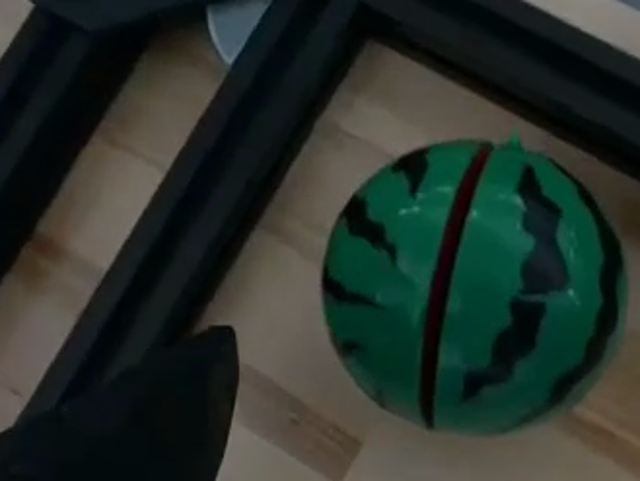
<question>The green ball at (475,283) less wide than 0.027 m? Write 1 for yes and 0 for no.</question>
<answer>0</answer>
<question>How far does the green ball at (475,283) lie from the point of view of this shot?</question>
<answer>It's about 11 cm away.</answer>
